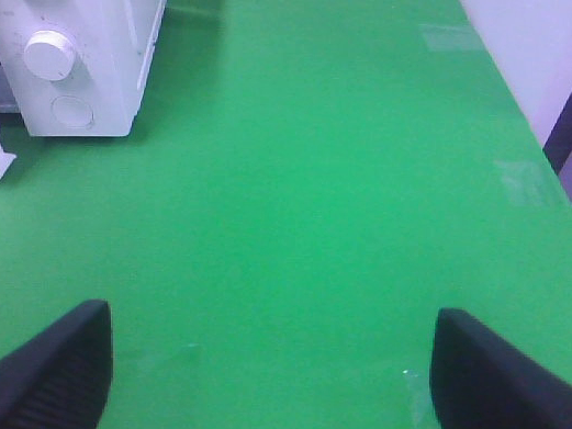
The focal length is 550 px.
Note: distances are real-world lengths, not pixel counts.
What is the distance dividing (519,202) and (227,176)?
10.35 inches

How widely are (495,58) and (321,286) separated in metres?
0.390

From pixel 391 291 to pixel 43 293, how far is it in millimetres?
265

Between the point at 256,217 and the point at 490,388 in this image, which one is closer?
the point at 490,388

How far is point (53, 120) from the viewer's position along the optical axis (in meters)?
0.489

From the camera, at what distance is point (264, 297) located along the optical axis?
42.0 cm

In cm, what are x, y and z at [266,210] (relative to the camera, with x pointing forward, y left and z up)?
(47.7, 1.7, 0.4)

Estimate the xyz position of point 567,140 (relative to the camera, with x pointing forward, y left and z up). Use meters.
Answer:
(1.327, -0.670, 0.176)

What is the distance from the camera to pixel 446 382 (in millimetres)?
119

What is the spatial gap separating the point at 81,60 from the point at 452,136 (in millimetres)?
353

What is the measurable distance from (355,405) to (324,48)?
425 millimetres

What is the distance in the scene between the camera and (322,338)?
15.73 inches

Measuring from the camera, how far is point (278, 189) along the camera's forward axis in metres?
0.493

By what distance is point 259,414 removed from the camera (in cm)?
36.3

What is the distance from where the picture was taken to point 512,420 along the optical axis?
0.310 feet

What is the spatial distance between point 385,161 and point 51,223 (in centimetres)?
30.4

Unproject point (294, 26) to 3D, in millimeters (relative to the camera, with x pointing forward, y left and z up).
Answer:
(675, -11, 233)

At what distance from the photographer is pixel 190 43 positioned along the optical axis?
646 mm

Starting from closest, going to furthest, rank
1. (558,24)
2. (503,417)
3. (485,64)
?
(503,417) < (558,24) < (485,64)

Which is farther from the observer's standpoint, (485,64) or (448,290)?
(485,64)

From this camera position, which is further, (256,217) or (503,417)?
(256,217)

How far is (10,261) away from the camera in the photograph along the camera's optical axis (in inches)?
17.04

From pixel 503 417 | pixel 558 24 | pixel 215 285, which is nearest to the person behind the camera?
pixel 503 417
